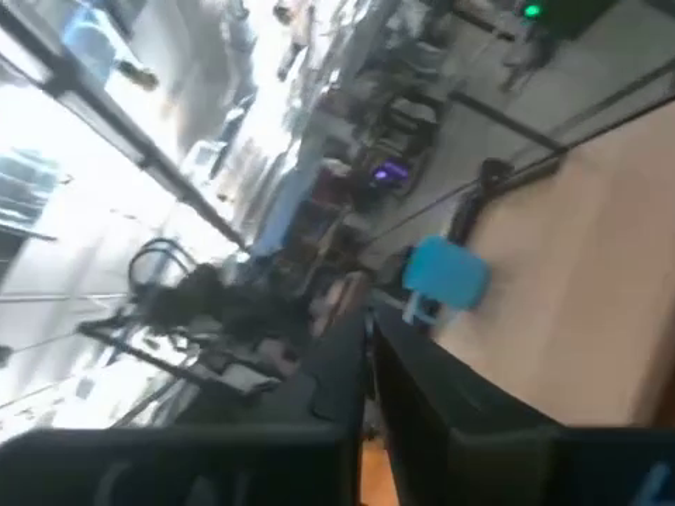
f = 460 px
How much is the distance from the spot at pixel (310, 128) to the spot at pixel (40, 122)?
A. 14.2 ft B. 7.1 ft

B. 7.1 ft

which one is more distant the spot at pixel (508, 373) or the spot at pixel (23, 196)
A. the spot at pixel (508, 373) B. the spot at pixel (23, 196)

B. the spot at pixel (23, 196)

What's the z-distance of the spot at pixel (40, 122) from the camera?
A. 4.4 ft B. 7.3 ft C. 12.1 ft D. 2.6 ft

B. 7.3 ft

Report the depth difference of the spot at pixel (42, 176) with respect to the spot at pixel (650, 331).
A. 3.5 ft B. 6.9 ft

B. 6.9 ft

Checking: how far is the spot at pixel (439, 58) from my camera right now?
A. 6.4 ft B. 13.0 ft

B. 13.0 ft

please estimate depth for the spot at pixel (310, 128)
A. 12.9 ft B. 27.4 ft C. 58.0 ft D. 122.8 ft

A. 12.9 ft

